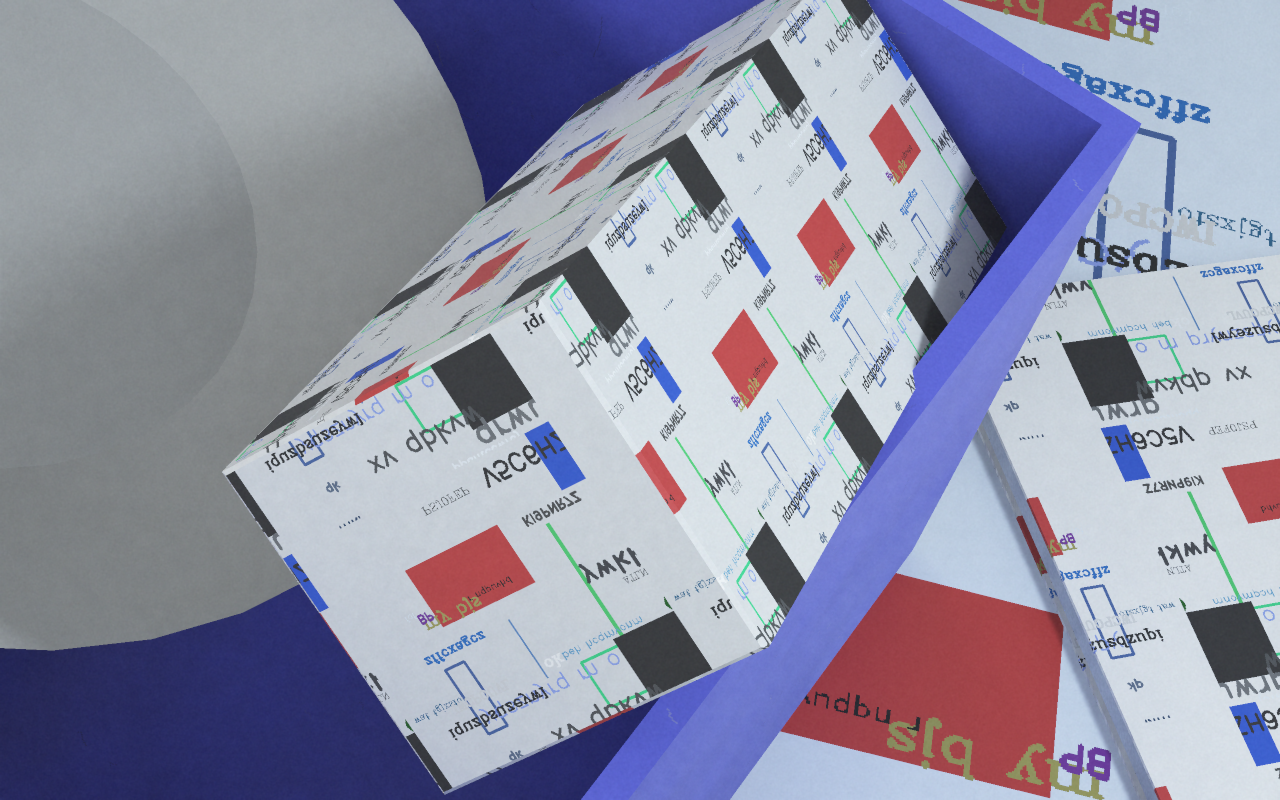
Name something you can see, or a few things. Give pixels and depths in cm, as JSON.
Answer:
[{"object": "box", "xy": [629, 389], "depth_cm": 52.4}]

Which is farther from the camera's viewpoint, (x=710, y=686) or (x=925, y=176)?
(x=925, y=176)

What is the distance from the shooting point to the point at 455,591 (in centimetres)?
53.9

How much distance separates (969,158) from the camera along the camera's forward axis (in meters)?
0.699

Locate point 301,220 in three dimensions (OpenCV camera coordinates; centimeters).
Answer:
(-7.2, -3.8, 67.0)

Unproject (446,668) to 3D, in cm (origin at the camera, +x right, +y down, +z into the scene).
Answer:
(-3.3, 4.6, 54.6)

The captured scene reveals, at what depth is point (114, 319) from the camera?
642 millimetres

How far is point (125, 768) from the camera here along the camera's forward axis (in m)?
0.720

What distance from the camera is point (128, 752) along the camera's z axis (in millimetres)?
722

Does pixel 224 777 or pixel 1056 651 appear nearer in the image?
pixel 224 777

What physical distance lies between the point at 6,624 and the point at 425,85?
169 mm

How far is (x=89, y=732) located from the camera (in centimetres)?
72.3

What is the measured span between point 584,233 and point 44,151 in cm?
16.1

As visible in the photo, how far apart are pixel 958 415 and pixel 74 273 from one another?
0.194m

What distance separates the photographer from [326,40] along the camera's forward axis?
0.690 metres

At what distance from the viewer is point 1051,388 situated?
0.837 metres

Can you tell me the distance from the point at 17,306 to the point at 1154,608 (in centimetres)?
31.4

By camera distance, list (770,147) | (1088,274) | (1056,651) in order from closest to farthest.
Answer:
(770,147), (1056,651), (1088,274)
